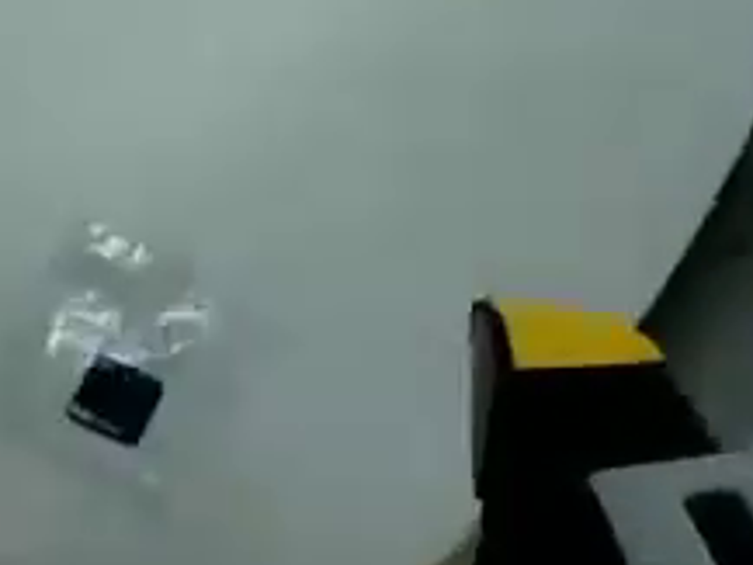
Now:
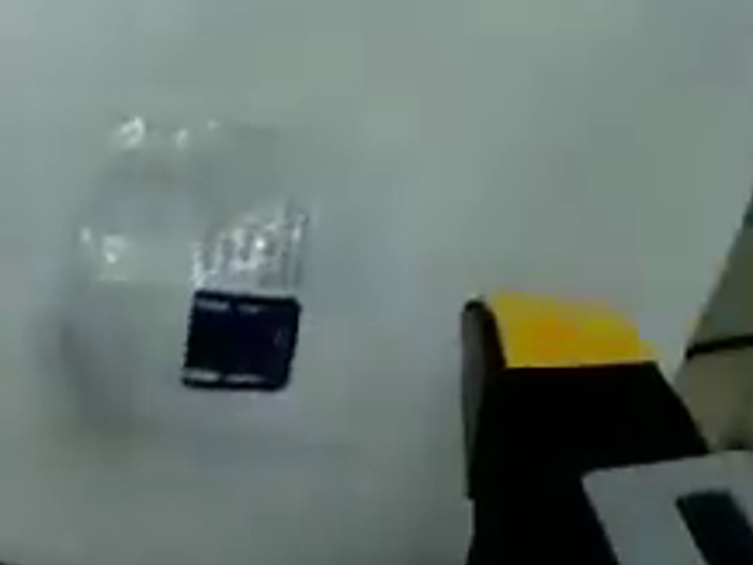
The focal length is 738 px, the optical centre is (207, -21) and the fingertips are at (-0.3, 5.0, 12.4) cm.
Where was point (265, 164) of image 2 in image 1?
[185, 284]
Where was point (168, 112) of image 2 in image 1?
[129, 233]
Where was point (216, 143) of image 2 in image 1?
[156, 262]
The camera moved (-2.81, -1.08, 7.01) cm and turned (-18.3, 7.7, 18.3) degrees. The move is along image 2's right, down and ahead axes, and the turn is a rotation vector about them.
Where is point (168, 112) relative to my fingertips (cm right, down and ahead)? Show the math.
Same point in image 1: (129, 233)
Lens distortion: too large to triangulate
Estimated depth ≈ 14.4 cm
Right of the camera = (x - centre x) × depth / focal length = (168 - 207) × 14.4 / 738 = -0.8 cm
Down from the camera = (y - centre y) × depth / focal length = (112 - (-21)) × 14.4 / 738 = 2.6 cm
Offset = (right, down, depth) - fingertips = (-0.8, 2.6, 14.4) - (-0.3, 5.0, 12.4) = (-0.5, -2.4, 2.0) cm
Would closing now pinch that exact spot? no
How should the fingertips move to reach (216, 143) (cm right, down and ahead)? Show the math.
Same point in image 1: (156, 262)
Lens distortion: too large to triangulate
Estimated depth ≈ 14.3 cm
Right of the camera = (x - centre x) × depth / focal length = (216 - 207) × 14.3 / 738 = 0.2 cm
Down from the camera = (y - centre y) × depth / focal length = (143 - (-21)) × 14.3 / 738 = 3.2 cm
Offset = (right, down, depth) - fingertips = (0.2, 3.2, 14.3) - (-0.3, 5.0, 12.4) = (0.5, -1.8, 1.9) cm
Would closing now pinch that exact spot? no
